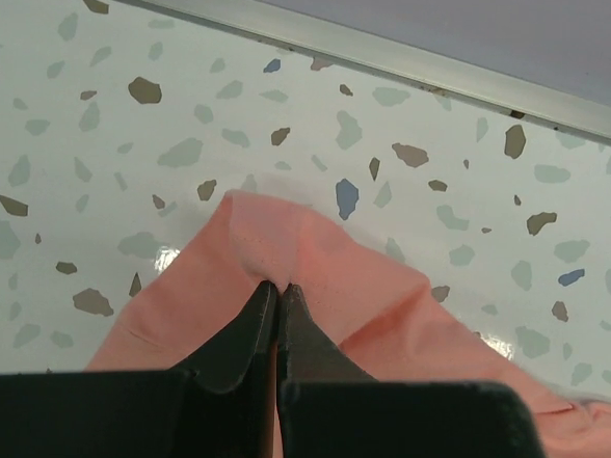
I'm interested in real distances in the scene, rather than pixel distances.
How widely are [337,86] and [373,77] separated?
0.071 feet

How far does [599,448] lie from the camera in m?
0.204

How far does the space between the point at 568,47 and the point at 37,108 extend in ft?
0.960

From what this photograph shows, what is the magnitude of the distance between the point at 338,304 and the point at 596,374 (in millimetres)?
147

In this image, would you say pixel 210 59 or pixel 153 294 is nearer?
pixel 153 294

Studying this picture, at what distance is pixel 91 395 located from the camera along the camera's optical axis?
3.3cm

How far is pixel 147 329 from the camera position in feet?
0.627

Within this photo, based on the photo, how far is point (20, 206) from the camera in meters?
0.204

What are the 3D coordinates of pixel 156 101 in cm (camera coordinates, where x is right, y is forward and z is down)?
(-8.0, 21.6, -6.9)

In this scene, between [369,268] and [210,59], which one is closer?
[369,268]

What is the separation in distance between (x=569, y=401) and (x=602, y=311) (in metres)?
0.051

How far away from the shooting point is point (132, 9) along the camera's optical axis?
223 millimetres

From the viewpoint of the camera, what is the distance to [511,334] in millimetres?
212

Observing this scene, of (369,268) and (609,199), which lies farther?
(609,199)

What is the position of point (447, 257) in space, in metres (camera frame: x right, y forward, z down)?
(0.075, 0.215, 0.015)

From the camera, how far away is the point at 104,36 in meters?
0.220

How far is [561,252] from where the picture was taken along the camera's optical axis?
220 millimetres

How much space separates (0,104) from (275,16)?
157mm

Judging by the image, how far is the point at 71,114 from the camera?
212 mm

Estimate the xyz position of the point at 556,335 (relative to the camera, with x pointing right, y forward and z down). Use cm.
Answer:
(13.3, 21.3, 5.7)

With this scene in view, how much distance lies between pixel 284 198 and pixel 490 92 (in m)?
0.134
